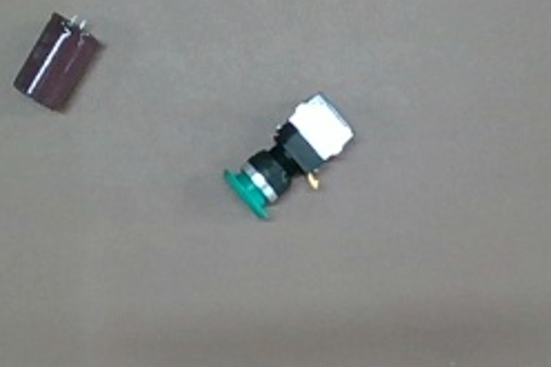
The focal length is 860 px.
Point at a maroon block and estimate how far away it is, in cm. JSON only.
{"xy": [67, 45], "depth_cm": 50.8}
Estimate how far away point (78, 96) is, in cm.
53.4
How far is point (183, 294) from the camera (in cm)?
55.0
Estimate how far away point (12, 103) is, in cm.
53.5
